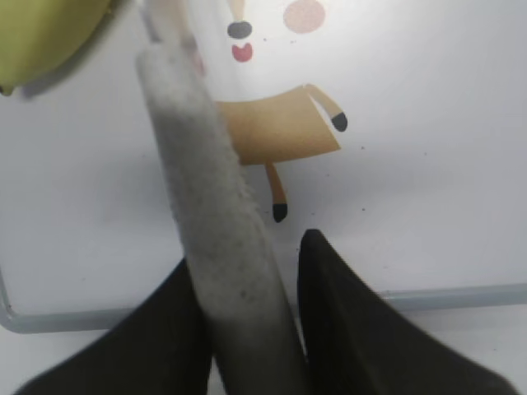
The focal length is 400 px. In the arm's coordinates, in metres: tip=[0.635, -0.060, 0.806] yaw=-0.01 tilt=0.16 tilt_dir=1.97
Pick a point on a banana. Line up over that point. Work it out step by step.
Banana: at (43, 32)
Spot straight below the gripper: (261, 267)
Gap right in the picture ≈ -0.064 m
Gap up in the picture ≈ 0.066 m
Picture right, in the arm's axes = (cos(yaw), sin(yaw)) = (cos(-0.01), sin(-0.01)) = (1.000, -0.010)
Picture up, in the arm's axes = (-sin(yaw), cos(yaw)) = (0.010, 1.000)
Move = gap right × picture right + gap up × picture up = -0.064 × (1.000, -0.010) + 0.066 × (0.010, 1.000) = (-0.063, 0.067) m
New position = tip + move = (0.635, -0.060) + (-0.063, 0.067) = (0.572, 0.007) m
Distance to move = √((-0.063)² + 0.067²) = 0.092 m
Lined up to begin with (within 0.02 m)? 0.092 ≥ 0.02, so no
